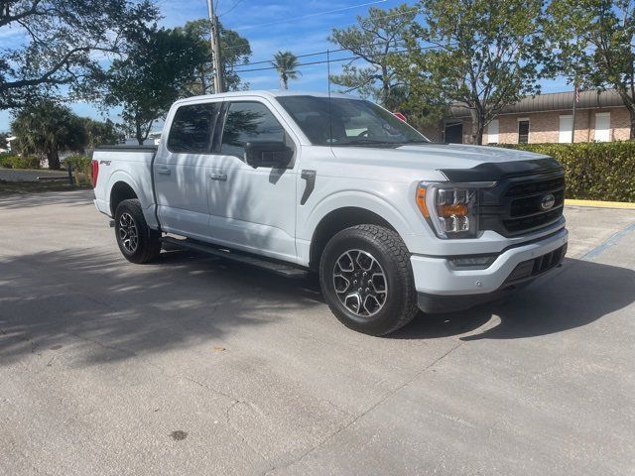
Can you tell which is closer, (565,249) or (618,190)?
(565,249)

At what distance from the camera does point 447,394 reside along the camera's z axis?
3.42 metres

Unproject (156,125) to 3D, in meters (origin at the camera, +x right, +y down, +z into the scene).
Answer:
(-12.80, -8.94, 43.38)

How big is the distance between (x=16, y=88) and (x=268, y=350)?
2149 centimetres

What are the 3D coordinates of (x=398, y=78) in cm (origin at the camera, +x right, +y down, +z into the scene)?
(249, -489, 1680)

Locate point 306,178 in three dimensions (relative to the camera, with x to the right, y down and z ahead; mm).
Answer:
(-96, -495, 4578)

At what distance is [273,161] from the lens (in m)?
4.70

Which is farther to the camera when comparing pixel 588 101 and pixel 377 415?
pixel 588 101

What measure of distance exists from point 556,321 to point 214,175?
11.3 ft

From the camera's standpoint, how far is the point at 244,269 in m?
6.55

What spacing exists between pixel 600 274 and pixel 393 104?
30.1 meters

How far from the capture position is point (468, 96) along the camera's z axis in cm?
1511

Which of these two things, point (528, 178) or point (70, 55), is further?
point (70, 55)

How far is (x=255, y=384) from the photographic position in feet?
11.8

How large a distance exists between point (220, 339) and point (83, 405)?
1.23 m

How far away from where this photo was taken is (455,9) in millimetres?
14023

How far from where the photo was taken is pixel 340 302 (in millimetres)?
4441

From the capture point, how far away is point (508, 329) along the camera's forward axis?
176 inches

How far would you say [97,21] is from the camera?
19.8 metres

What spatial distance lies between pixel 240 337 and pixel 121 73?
61.5 ft

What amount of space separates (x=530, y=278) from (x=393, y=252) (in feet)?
3.51

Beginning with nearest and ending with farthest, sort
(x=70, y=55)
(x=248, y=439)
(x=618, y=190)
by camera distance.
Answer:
1. (x=248, y=439)
2. (x=618, y=190)
3. (x=70, y=55)

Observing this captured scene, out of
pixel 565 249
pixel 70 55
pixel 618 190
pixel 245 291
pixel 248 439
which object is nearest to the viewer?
pixel 248 439
